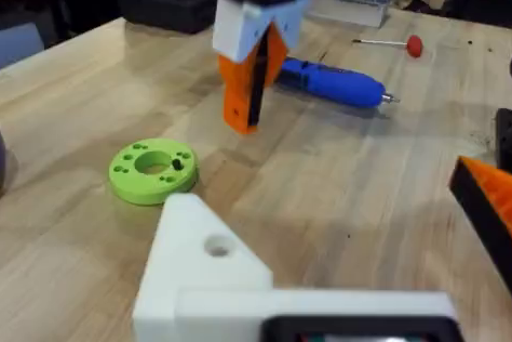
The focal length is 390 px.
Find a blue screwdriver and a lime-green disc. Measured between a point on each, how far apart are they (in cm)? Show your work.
Blue screwdriver: at (346, 87), depth ≈ 53.0 cm
Lime-green disc: at (155, 167), depth ≈ 42.8 cm
Gap in the image plane ≈ 25.0 cm
Depth gap = 53.0 − 42.8 = 10.2 cm
Distance = √(gap in the image plane² + depth gap²) = √(25.0² + 10.2²) = 27.0 cm
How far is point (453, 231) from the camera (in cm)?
37.8
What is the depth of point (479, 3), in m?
1.380
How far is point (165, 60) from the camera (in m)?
0.648
